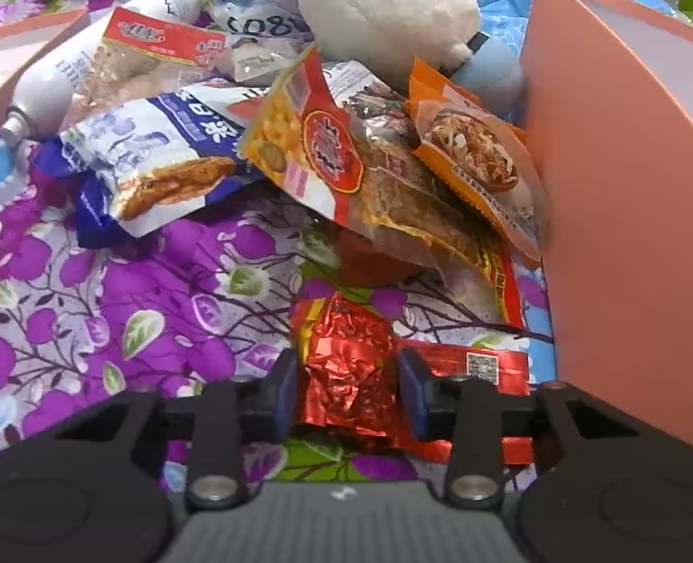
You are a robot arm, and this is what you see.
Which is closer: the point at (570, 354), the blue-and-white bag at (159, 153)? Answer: The point at (570, 354)
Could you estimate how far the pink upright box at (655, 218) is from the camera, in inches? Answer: 4.5 in
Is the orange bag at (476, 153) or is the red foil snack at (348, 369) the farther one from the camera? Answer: The orange bag
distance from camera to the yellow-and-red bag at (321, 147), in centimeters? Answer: 17.2 cm
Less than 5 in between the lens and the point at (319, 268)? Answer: Nope
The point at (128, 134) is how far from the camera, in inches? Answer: 7.9 in
